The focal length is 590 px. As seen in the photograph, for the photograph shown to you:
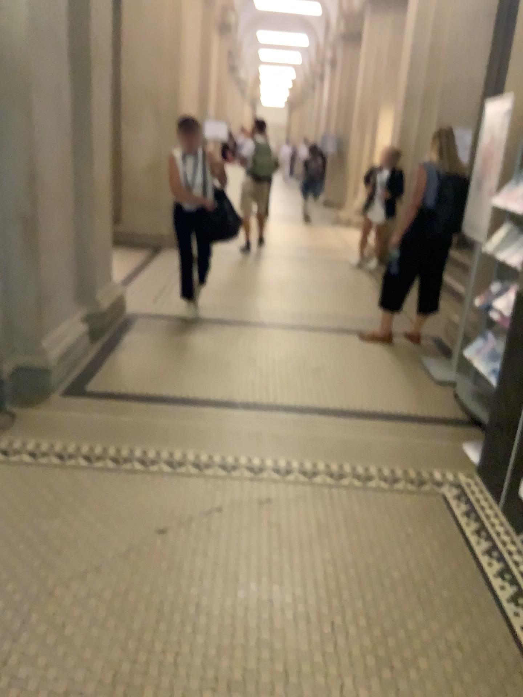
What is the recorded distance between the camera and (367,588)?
2.06 meters

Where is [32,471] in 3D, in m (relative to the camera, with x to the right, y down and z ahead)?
(-1.01, 0.58, 2.61)

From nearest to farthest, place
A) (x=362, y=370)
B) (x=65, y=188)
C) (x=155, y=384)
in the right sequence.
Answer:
(x=65, y=188) < (x=155, y=384) < (x=362, y=370)

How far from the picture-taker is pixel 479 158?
3.75 metres

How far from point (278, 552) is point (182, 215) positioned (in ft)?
10.9

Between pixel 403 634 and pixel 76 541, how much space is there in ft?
3.89

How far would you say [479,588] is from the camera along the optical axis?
212 centimetres

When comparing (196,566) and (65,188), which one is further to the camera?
(65,188)

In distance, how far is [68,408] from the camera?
325 centimetres

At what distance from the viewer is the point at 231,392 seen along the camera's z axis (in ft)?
11.8

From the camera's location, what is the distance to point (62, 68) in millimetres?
3152

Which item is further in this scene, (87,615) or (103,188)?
(103,188)

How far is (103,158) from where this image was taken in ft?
14.0

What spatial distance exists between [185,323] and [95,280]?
32.4 inches

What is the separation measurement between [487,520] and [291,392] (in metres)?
1.46

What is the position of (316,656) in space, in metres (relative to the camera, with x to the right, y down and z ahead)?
(0.17, 0.95, 1.78)

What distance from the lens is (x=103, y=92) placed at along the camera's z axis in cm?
416

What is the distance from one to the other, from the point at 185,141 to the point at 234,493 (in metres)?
3.15

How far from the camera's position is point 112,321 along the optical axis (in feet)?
14.6

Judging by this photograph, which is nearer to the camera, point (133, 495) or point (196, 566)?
point (196, 566)

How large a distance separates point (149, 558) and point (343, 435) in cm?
138

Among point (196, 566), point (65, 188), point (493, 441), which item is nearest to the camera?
point (196, 566)

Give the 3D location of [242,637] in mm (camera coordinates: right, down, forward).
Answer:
(-55, 903, 1797)
